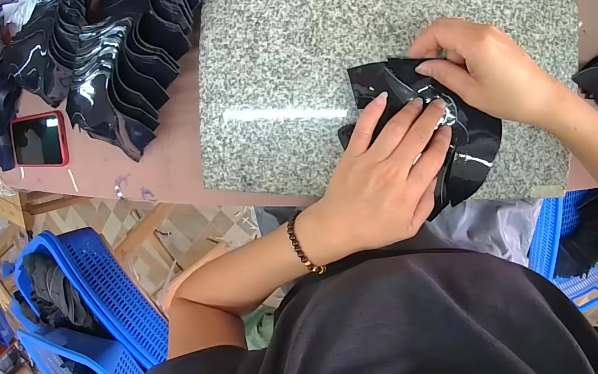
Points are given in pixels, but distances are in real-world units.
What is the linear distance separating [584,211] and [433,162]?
29.78 inches

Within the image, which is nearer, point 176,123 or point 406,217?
point 406,217

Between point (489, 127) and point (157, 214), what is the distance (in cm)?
94.0

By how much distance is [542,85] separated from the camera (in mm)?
203

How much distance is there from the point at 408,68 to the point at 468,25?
0.072 meters

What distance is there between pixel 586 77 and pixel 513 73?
0.465 feet

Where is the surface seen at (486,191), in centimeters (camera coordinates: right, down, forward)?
(18.8, 0.9, 30.8)

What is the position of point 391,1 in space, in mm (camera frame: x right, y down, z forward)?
(81, -169, 271)

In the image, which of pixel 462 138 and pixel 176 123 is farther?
pixel 176 123

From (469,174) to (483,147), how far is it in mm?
29

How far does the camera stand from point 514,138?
287 millimetres

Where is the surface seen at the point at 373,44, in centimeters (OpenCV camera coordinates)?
(6.6, -13.0, 28.7)

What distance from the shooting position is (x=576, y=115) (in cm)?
19.8

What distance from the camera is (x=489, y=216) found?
36.0cm

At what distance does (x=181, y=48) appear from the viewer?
0.310 meters

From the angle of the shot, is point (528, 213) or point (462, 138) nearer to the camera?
point (462, 138)

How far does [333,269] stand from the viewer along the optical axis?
0.322m

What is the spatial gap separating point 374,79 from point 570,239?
804 mm

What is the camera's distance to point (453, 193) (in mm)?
308

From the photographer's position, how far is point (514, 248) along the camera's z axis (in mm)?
356

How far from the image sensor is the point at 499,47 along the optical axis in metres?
0.203
